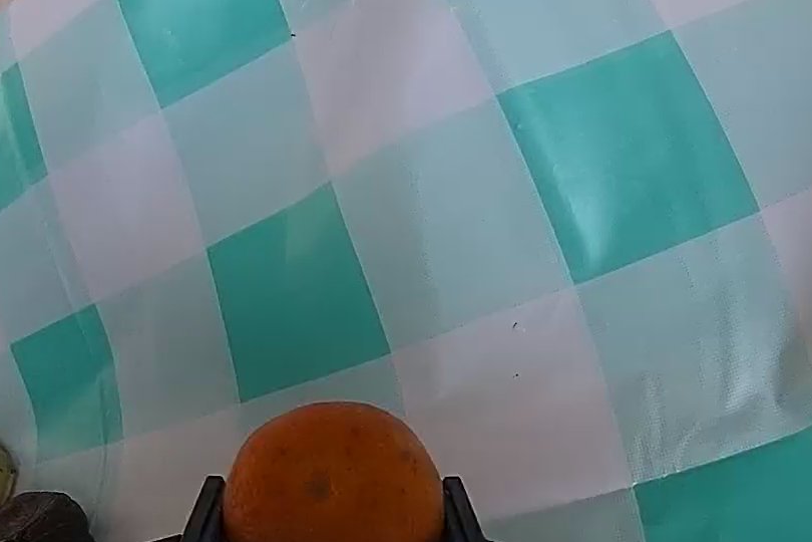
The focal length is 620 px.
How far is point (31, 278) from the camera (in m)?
0.241
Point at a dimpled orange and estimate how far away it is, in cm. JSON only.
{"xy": [331, 495], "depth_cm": 9.7}
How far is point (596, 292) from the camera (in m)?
0.154
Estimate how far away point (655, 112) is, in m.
0.142
